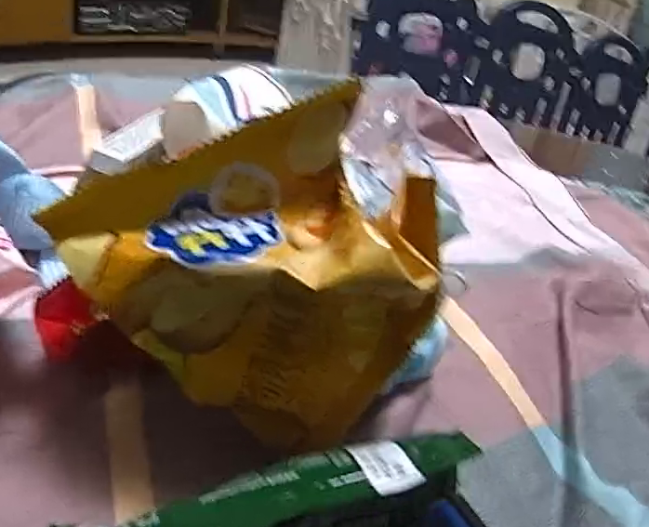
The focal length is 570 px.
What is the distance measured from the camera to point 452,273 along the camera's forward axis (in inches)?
13.88

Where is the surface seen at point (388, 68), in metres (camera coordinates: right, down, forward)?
(0.194, -0.537, 1.519)

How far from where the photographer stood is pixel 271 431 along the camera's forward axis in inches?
7.62

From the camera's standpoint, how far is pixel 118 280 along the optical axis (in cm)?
16.1

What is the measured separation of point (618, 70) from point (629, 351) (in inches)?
68.22

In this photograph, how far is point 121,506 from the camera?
182mm

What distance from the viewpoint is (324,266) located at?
168 mm

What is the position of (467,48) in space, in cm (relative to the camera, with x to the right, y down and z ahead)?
(43.0, -61.3, 153.1)

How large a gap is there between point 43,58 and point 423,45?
1.413 metres

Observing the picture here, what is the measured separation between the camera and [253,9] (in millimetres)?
2157

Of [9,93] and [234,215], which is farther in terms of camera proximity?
[9,93]

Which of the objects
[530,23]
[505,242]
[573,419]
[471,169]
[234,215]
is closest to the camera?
[234,215]

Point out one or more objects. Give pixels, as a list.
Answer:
- chip bag (259, 292)

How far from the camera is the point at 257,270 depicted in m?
0.161

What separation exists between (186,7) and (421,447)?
7.292ft

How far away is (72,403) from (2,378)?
34 mm

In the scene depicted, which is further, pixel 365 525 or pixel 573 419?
pixel 573 419

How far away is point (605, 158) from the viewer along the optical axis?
717 millimetres
